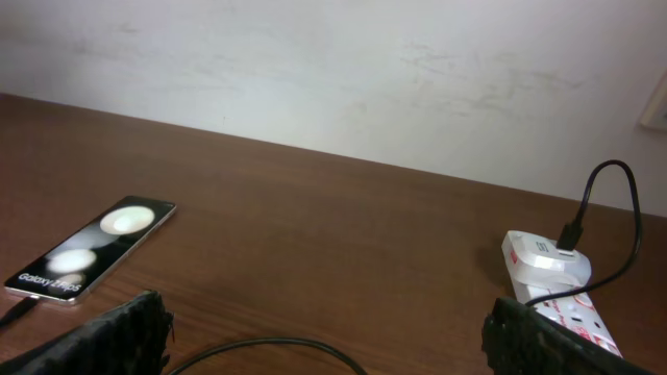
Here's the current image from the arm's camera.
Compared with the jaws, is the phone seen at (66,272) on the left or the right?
Left

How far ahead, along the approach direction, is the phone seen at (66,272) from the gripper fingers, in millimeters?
180 mm

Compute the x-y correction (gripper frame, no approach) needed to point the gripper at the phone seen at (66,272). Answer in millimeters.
Left 250 mm; down 133 mm

